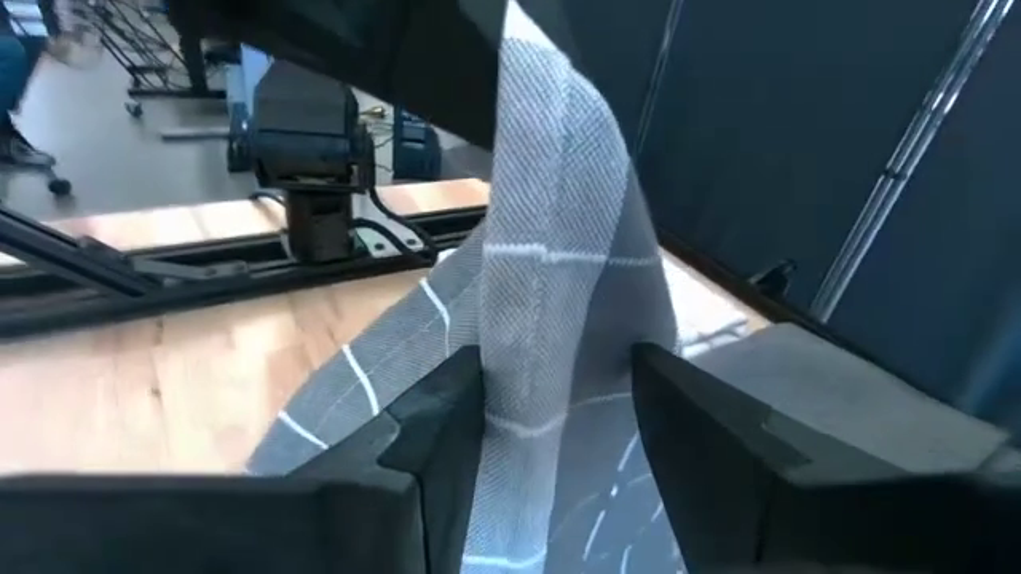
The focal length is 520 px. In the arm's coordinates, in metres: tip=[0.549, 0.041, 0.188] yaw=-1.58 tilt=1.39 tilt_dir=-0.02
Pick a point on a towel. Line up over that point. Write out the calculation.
Towel: pixel (543, 319)
Where the gripper would land: (559, 376)
Offset right in the image ≈ -0.007 m
Offset up in the image ≈ -0.007 m (as if seen from straight overhead; perspective puts the point's pixel above the landing spot)
Image right, in the arm's axes = (cos(yaw), sin(yaw)) = (cos(-1.58), sin(-1.58)) = (-0.009, -1.000)
Image up, in the arm's axes = (-sin(yaw), cos(yaw)) = (1.000, -0.009)
Move = offset right · image right + offset up · image up = -0.007 · (-0.009, -1.000) + (-0.007) · (1.000, -0.009) = (-0.007, 0.007) m
Target = tip + move = (0.549, 0.041) + (-0.007, 0.007) = (0.542, 0.048) m
Length of the move = √((-0.007)² + 0.007²) = 0.010 m
Lined up to begin with (within 0.02 m)? 0.010 < 0.02, so yes
